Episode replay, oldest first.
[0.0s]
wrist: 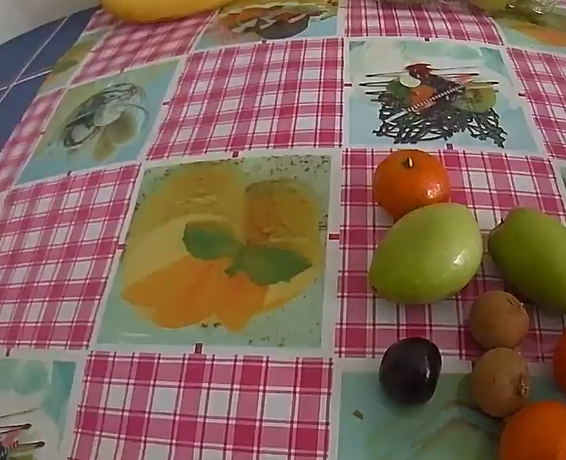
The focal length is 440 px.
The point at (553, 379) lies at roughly 157mm from the camera.
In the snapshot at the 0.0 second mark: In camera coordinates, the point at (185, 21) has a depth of 397mm.
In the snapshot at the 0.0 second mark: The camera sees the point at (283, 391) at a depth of 176mm.
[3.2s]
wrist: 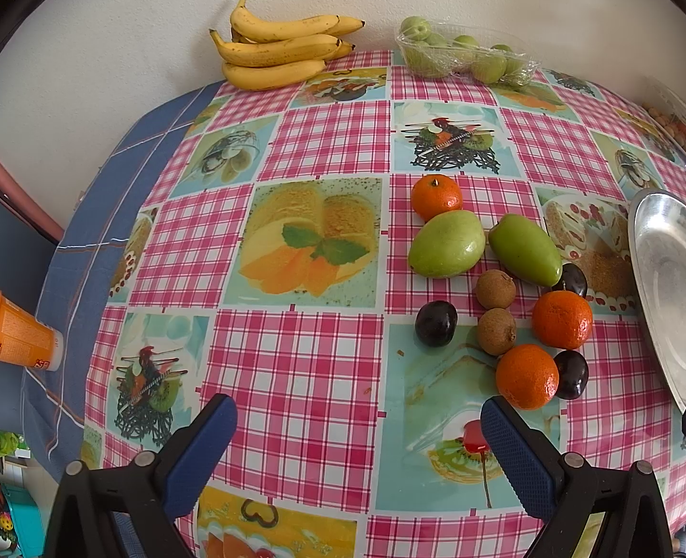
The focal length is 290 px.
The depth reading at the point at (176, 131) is 377mm.
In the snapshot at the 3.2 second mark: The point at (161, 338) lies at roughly 208mm from the camera.
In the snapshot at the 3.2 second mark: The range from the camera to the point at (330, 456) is 149mm.
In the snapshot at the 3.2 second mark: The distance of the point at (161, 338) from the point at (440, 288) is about 221mm.
